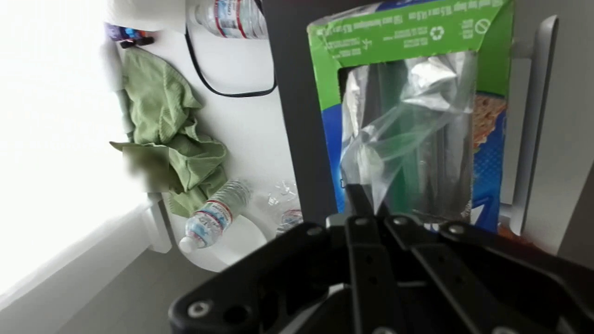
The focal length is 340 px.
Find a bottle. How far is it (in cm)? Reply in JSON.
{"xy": [207, 224], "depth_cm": 58.1}
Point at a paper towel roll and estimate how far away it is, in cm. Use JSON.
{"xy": [151, 15], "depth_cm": 49.7}
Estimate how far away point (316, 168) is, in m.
0.376
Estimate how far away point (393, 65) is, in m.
0.228
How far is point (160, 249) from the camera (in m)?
0.862
